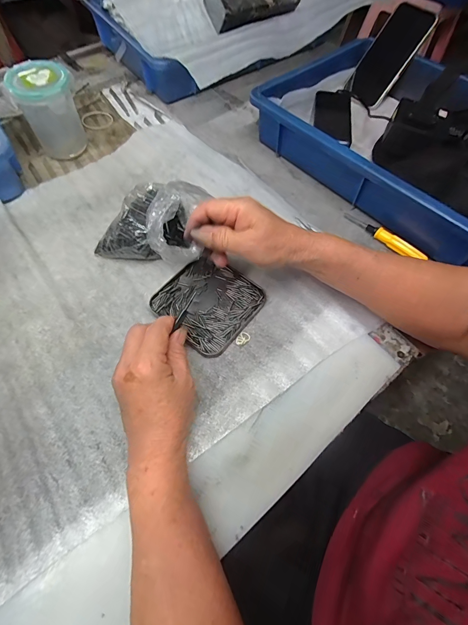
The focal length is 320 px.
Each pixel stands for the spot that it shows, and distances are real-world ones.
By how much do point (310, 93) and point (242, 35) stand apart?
145mm

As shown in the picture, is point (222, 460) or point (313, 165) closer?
point (222, 460)

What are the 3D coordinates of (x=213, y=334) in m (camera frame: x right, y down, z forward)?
(-0.022, 0.023, 0.347)

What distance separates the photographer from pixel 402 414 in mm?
948

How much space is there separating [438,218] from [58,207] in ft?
1.54

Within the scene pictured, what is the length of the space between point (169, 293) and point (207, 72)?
1.115ft

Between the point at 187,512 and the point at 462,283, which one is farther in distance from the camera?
the point at 462,283

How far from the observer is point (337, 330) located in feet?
1.14

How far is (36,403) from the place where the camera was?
12.11 inches

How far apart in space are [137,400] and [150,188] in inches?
9.88

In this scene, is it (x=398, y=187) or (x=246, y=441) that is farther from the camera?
(x=398, y=187)

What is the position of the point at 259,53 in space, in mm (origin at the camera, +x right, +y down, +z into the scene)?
(40, -416, 483)

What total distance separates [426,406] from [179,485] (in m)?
0.94

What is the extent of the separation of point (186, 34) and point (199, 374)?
54.8 cm

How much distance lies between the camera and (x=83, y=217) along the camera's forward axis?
41.5cm

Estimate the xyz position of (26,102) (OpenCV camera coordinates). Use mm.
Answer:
(-263, -266, 381)

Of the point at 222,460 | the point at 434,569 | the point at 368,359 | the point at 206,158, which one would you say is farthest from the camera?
the point at 206,158

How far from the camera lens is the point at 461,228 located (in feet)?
1.09

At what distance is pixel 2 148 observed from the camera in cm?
37.0

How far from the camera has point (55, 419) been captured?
0.991 feet

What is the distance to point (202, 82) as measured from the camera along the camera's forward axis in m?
0.44

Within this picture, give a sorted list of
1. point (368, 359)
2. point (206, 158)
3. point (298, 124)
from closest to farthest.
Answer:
point (368, 359), point (298, 124), point (206, 158)

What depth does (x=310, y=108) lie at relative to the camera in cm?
52.1
